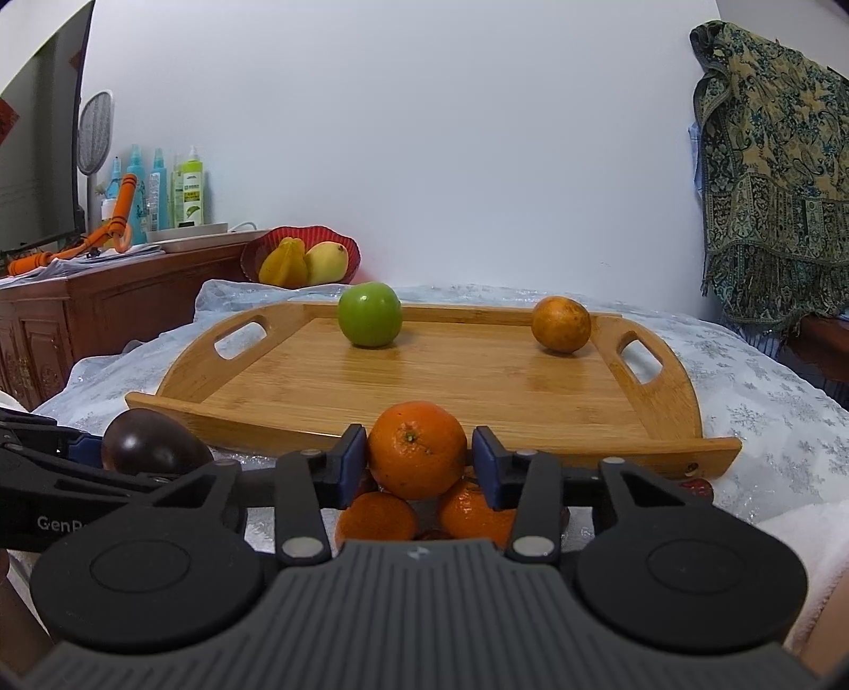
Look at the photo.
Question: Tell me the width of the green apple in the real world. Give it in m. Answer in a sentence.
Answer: I'd estimate 0.057 m.

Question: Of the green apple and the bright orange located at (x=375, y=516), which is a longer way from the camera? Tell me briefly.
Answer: The green apple, I'd say.

